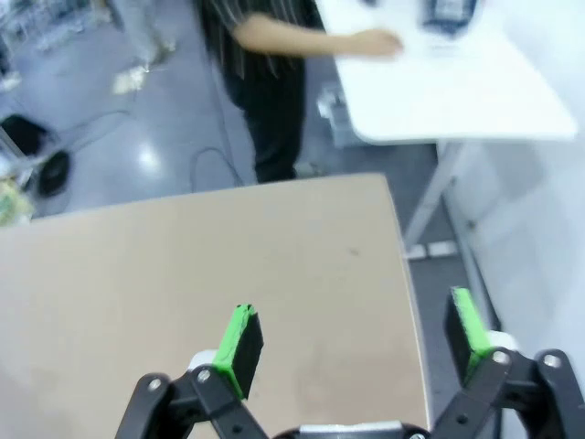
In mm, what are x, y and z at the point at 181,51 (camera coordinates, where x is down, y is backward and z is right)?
(-1624, -2648, -970)

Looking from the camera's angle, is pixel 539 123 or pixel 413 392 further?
pixel 539 123

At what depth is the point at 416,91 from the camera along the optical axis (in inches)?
27.19

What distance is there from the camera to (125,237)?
1.789 feet

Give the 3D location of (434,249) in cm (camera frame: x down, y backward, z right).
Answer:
(8.6, -137.2, 64.7)

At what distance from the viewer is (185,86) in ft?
7.63

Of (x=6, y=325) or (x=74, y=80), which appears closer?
(x=6, y=325)

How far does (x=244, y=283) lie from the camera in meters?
0.48

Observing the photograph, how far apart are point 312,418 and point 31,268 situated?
592 mm

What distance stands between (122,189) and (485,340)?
6.754 feet

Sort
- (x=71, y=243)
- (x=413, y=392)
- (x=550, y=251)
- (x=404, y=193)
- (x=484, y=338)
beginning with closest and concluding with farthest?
(x=484, y=338), (x=413, y=392), (x=71, y=243), (x=550, y=251), (x=404, y=193)

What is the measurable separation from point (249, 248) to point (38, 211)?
2115 mm

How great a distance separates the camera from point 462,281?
127.8 centimetres

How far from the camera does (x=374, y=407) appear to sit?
14.74 inches

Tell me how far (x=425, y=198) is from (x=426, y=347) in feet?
1.89

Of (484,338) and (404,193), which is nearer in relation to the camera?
(484,338)

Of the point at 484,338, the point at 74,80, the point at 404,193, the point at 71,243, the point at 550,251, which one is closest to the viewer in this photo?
the point at 484,338

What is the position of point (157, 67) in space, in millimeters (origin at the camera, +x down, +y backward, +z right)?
(-1421, -2535, -1138)

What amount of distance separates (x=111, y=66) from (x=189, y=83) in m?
1.13

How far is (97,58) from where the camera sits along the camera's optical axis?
283.8 cm

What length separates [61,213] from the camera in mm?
1809

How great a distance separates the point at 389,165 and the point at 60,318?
1650 millimetres

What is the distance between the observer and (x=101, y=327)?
0.46 meters
